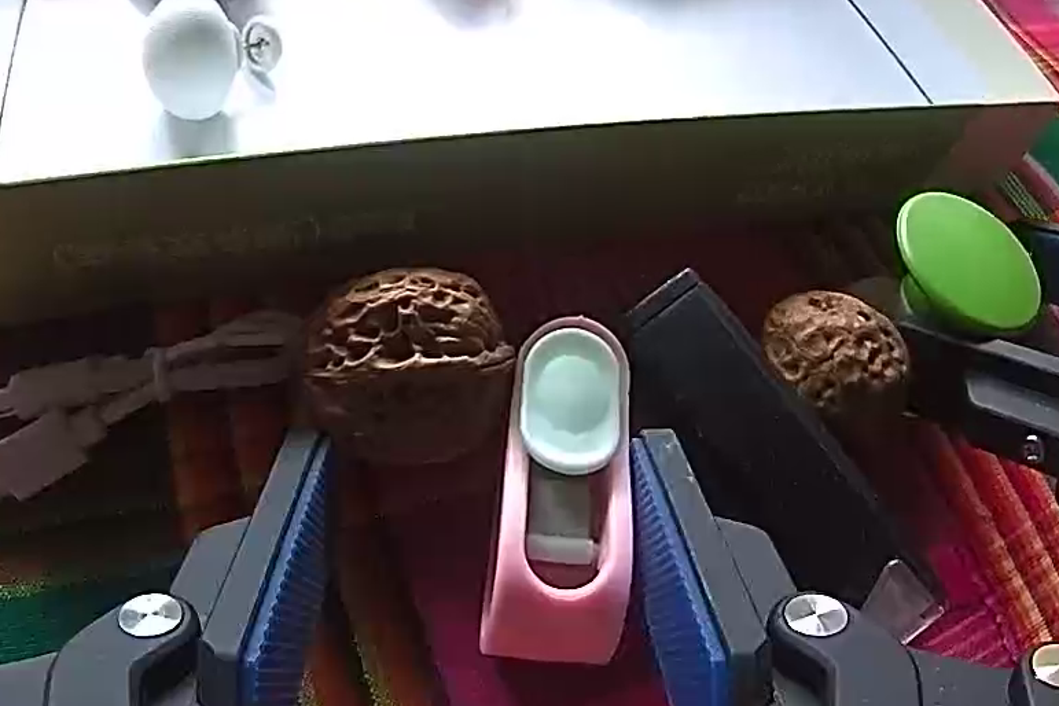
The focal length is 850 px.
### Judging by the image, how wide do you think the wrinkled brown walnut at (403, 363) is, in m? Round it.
I'd put it at 0.03 m.

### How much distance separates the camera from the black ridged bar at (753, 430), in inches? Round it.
4 in, roughly.

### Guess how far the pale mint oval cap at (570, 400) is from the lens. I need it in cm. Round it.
It's about 12 cm away.

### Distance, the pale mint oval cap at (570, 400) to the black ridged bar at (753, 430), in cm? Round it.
Roughly 3 cm.

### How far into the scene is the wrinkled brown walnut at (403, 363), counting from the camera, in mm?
Roughly 115 mm.

